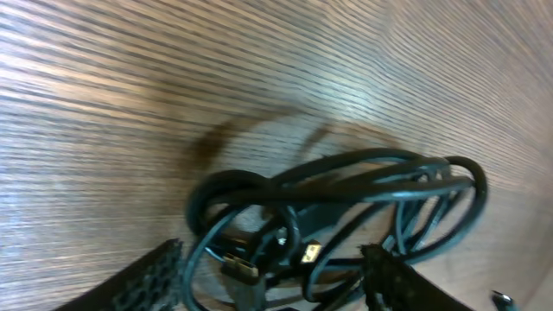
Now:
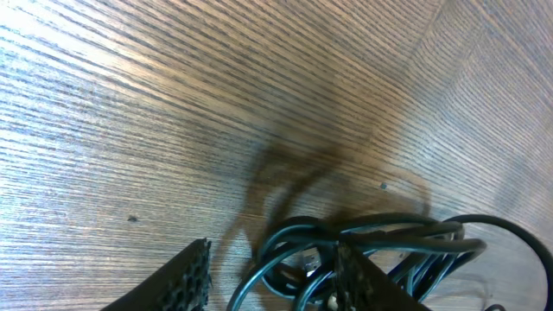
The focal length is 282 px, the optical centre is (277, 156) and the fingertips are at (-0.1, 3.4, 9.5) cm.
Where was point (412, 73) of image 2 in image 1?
[332, 21]
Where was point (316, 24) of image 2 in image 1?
out of view
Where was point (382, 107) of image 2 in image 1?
[302, 67]
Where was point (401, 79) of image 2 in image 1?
[319, 30]
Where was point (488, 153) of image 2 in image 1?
[443, 105]
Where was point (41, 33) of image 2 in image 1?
out of view
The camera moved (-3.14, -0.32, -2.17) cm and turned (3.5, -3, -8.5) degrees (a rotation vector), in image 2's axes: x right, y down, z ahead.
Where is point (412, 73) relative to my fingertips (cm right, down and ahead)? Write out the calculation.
Match in image 1: (332, 21)
Lens distortion: small
Without the rotation = (332, 21) rotated by (-3.5, 3, 8.5) degrees = (364, 50)
Parallax in x = 364 - 412 = -48 px
Pixels from centre = 364 - 277 = 87 px
Depth = (focal length * move right - pixels from centre * move ahead) / parallax = (282 * (-3.14) - 87 * (-2.17)) / (-48) = (-885.48 - (-188.79)) / (-48) = -696.69 / (-48) = 14.5 cm
Right of the camera = (x - centre x) * depth / focal length = (412 - 277) * 14.5 / 282 = 6.9 cm
Down from the camera = (y - centre y) * depth / focal length = (73 - 156) * 14.5 / 282 = -4.3 cm
From the fingertips = (right, down, depth) - fingertips = (6.9, -4.3, 14.5) - (-0.1, 3.4, 9.5) = (7.0, -7.7, 5.0) cm
Would the fingertips close on that exact spot? no
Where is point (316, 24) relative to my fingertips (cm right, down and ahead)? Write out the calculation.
Match in image 1: out of view, so can't triangulate
Depth ≈ 11.0 cm
Right of the camera = (x - centre x) * depth / focal length = (316 - 277) * 11.0 / 282 = 1.5 cm
Down from the camera = (y - centre y) * depth / focal length = (24 - 156) * 11.0 / 282 = -5.1 cm
From the fingertips = (right, down, depth) - fingertips = (1.5, -5.1, 11.0) - (-0.1, 3.4, 9.5) = (1.6, -8.5, 1.5) cm
Would the fingertips close on that exact spot? no
